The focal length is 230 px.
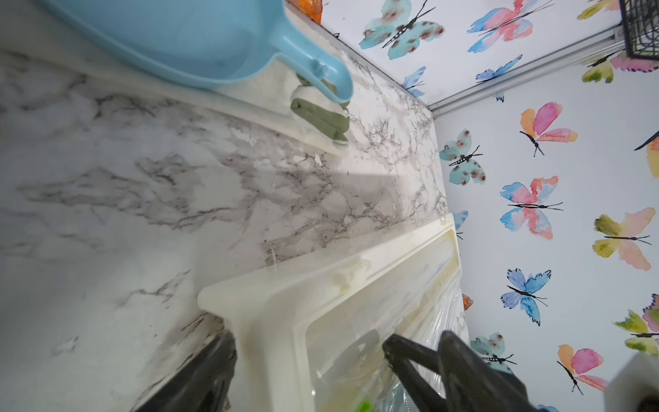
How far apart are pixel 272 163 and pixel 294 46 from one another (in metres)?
0.087

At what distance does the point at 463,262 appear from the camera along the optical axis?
0.717 m

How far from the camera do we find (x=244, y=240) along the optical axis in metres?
0.173

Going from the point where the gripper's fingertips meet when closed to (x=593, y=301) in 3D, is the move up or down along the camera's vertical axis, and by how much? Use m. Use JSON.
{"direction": "down", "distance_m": 0.151}

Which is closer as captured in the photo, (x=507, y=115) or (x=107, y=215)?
(x=107, y=215)

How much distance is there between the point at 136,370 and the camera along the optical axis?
118mm

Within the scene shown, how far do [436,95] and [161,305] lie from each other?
70.5cm

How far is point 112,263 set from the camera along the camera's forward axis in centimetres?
11.6

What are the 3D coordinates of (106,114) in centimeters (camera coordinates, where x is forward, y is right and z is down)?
(12.2, -12.0, -4.8)

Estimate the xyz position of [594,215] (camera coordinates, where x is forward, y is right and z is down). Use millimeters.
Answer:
(531, 603, 10)

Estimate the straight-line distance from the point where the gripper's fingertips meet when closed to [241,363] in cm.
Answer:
4.2

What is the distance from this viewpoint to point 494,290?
0.673m

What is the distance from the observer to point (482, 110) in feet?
2.108

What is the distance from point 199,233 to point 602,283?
2.691 ft

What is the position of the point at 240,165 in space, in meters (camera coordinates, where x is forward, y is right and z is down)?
(0.178, -0.071, -0.032)

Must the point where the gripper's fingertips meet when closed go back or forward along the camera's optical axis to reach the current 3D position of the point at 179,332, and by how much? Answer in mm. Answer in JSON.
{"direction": "forward", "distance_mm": 39}

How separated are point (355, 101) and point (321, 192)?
162 millimetres

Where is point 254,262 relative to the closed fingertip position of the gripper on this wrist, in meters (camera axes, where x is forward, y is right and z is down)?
(0.081, -0.060, -0.013)

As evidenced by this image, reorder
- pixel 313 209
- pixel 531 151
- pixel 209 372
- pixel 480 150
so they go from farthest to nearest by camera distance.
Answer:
1. pixel 480 150
2. pixel 531 151
3. pixel 313 209
4. pixel 209 372

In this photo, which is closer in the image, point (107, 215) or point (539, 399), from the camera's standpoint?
point (107, 215)

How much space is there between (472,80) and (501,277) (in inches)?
20.03

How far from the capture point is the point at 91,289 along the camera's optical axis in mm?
110

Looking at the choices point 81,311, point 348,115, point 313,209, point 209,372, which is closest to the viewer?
point 209,372

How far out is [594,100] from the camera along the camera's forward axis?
0.512 metres

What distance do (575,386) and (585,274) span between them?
0.917ft

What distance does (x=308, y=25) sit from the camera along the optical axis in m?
0.290

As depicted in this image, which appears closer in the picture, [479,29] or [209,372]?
[209,372]
